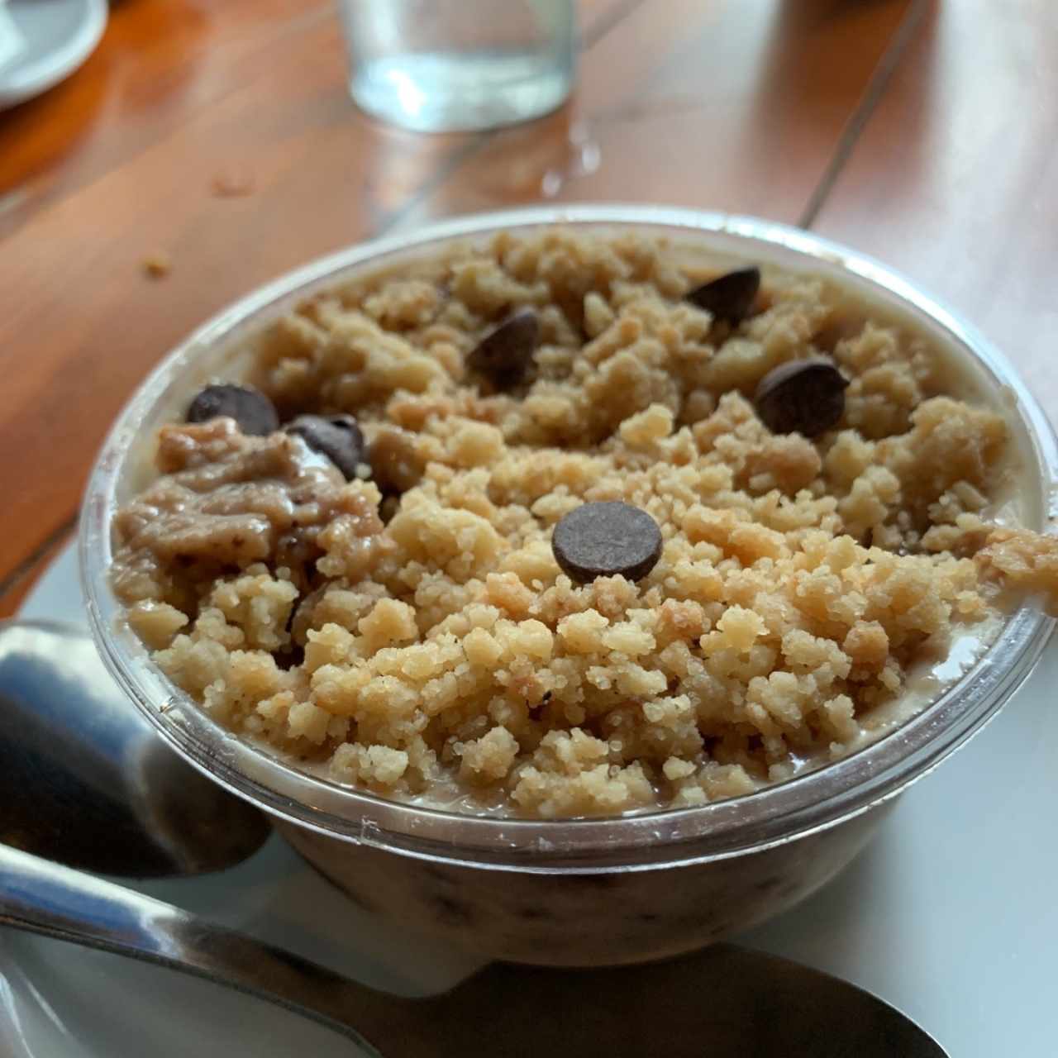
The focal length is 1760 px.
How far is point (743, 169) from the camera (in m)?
0.43
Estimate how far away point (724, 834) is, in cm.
25.6
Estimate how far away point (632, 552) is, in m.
0.28
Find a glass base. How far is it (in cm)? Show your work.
Position in the image: (459, 91)
Opposite edges: (350, 93), (571, 87)
Size in pixels = sqrt((571 - 350)^2 + (93 - 87)^2) = 221 px
Actual size ≈ 5.9 cm
Depth = focal length * actual size / size in pixels = 1760 * 5.9 / 221 = 47.0 cm
